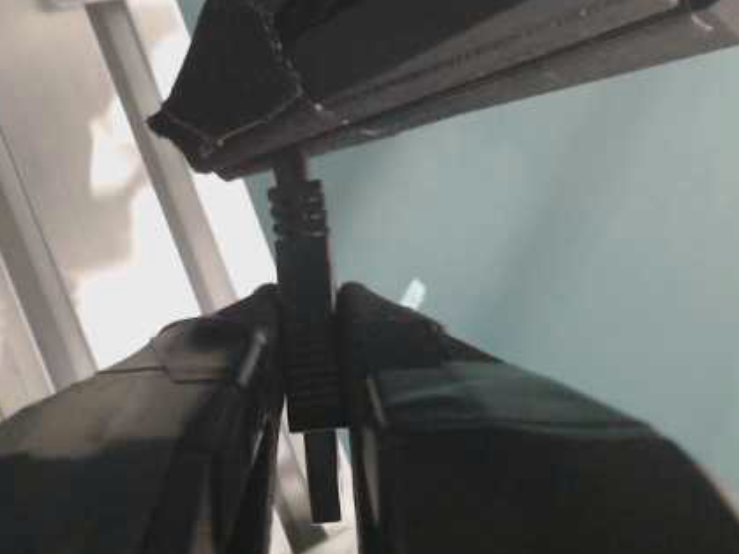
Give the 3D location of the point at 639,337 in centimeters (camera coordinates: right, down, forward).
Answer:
(7.2, 1.6, 30.5)

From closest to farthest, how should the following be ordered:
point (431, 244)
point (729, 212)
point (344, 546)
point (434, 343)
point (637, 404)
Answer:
point (434, 343), point (344, 546), point (431, 244), point (637, 404), point (729, 212)

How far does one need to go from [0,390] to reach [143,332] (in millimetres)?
26

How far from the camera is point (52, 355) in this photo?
0.566 feet

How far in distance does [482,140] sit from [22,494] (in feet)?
0.720

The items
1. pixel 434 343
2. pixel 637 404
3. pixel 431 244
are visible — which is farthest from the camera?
pixel 637 404

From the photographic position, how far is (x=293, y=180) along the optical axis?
0.514ft

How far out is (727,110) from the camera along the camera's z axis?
35.0 centimetres

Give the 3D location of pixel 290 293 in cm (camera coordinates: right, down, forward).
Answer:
(-1.1, 0.2, 15.5)

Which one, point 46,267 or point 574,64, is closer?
point 574,64

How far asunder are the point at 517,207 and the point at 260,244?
0.102 meters

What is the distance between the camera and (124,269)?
18.2 centimetres

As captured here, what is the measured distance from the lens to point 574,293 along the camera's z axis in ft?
0.955

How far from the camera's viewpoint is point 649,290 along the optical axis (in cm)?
31.1

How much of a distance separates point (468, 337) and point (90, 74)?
0.117 metres

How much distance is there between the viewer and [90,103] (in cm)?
18.2

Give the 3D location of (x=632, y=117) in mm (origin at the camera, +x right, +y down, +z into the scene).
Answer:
(74, -45, 319)

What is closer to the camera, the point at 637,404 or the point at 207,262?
the point at 207,262

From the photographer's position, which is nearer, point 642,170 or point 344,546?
point 344,546

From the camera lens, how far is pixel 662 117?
0.327 meters

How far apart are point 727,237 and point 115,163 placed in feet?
0.704

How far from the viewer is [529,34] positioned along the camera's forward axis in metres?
0.109
